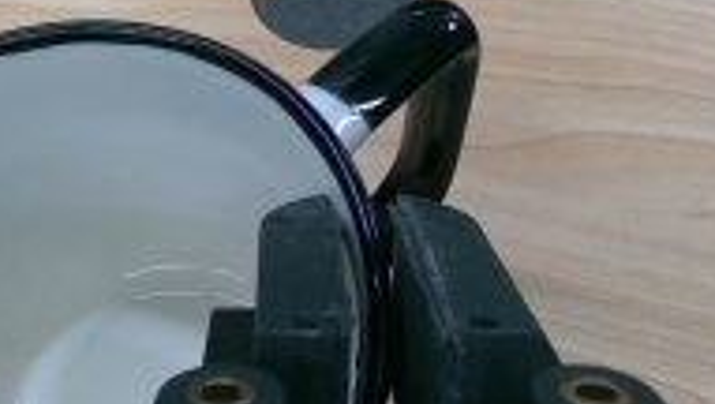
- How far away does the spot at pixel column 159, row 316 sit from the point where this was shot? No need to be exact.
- 0.15 m or so.
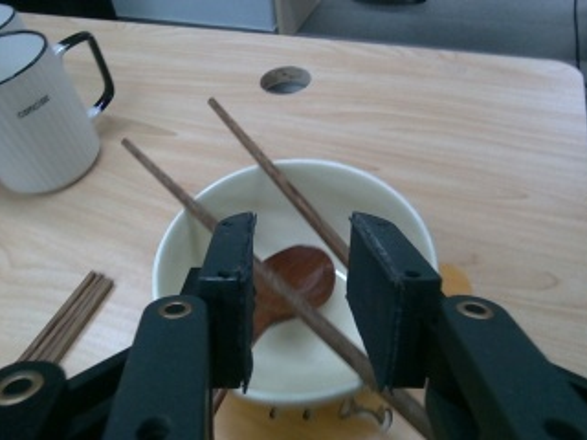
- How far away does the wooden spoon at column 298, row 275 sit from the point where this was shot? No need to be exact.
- 0.21 m or so.
